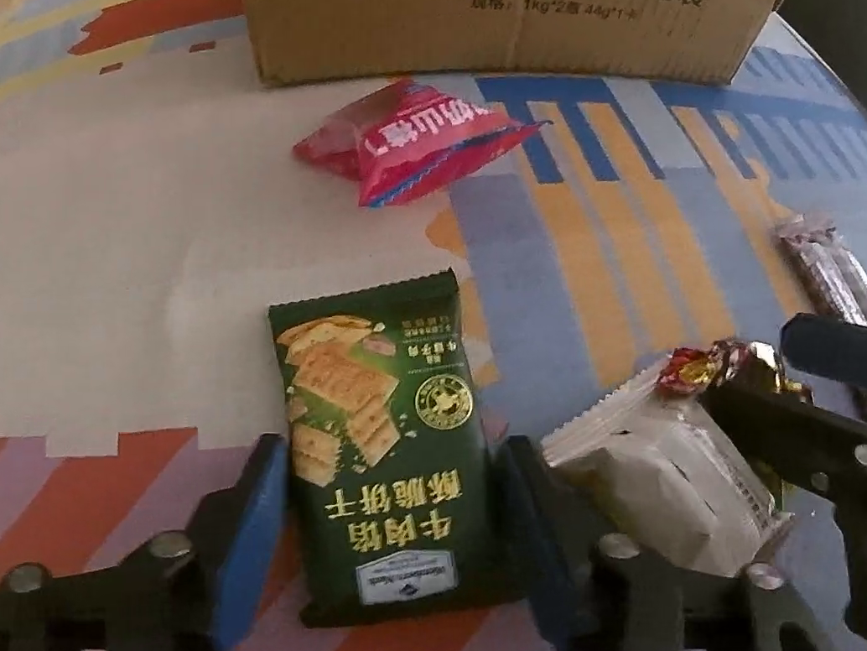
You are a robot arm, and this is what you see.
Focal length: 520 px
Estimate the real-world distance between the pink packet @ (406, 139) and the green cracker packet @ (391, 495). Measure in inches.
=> about 3.4in
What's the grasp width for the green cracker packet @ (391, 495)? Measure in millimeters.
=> about 44mm
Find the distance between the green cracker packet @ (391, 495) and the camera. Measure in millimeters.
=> about 109mm
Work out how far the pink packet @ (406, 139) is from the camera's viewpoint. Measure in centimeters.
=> about 12.7cm
